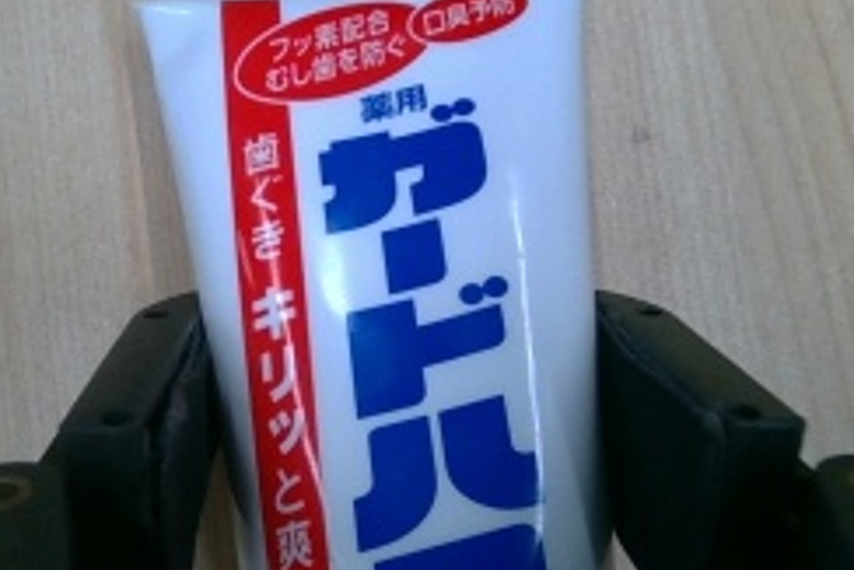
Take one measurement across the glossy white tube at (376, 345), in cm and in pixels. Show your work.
Physical span ~ 4.0 cm
Edges: (213, 353), (591, 335)
Span in the image = sqrt((591 - 213)**2 + (353 - 335)**2) = 378 px
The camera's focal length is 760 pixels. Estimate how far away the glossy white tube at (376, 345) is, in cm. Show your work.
Distance = focal length * physical span / span in the image = 760 * 4.0 / 378 = 8.0 cm
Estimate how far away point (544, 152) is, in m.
0.079
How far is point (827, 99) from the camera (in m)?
0.113
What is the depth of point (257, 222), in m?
0.078
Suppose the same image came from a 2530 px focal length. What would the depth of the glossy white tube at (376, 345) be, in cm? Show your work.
Distance = focal length * physical span / span in the image = 2530 * 4.0 / 378 = 26.8 cm
